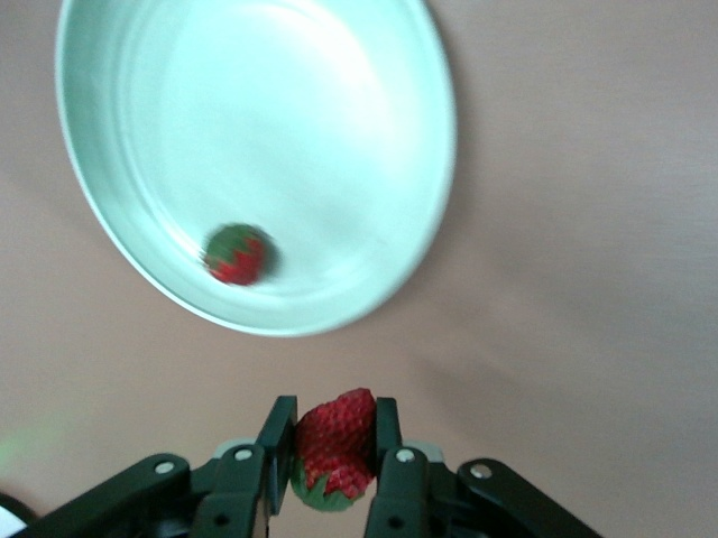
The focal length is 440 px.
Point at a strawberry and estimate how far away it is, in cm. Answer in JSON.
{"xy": [236, 247], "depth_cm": 22.4}
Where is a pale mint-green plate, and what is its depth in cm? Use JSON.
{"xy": [295, 118], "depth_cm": 20.5}
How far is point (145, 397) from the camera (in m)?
0.325
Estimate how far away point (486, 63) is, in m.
0.178
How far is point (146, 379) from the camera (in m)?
0.317
